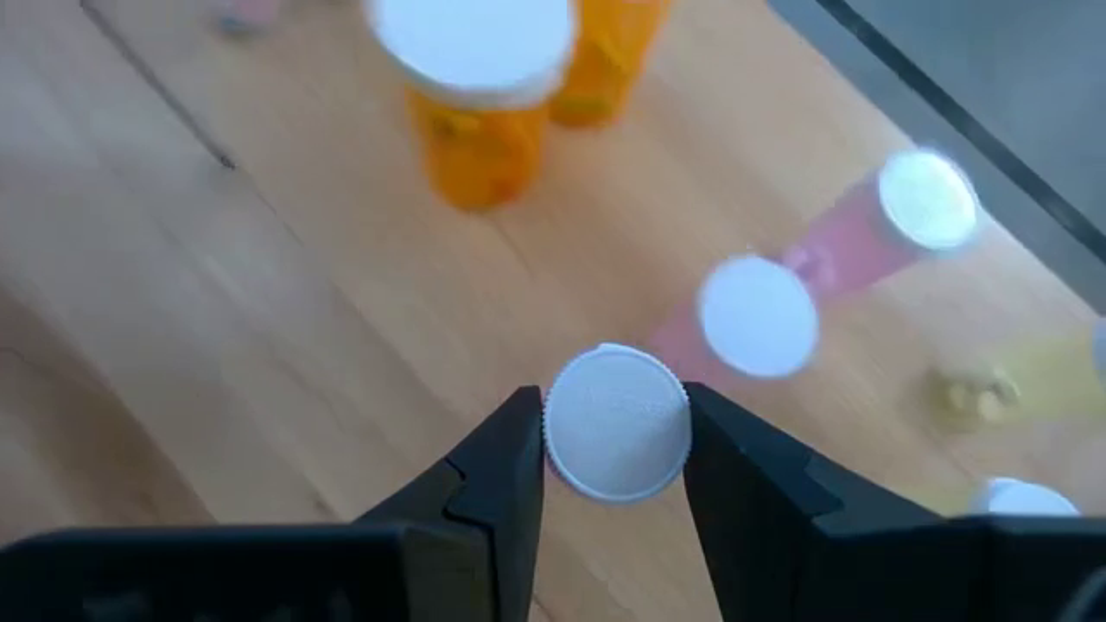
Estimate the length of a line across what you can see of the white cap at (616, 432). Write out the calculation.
Real size ≈ 2.6 cm
Opposite edges: (616, 344), (616, 501)
Apparent size = 501 - 344 = 157 px
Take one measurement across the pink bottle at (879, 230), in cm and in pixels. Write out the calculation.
Real size ≈ 2.4 cm
Opposite edges: (857, 185), (899, 268)
Apparent size = √((899 - 857)² + (268 - 185)²) = 93 px
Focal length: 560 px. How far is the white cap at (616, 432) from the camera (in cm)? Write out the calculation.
Distance from the camera = focal length · real size / apparent size = 560 · 2.6 / 157 = 9.3 cm
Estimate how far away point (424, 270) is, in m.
0.174
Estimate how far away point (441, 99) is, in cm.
12.4
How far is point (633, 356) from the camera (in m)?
0.099
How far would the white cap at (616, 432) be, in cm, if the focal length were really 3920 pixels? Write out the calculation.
Distance from the camera = focal length · real size / apparent size = 3920 · 2.6 / 157 = 64.9 cm
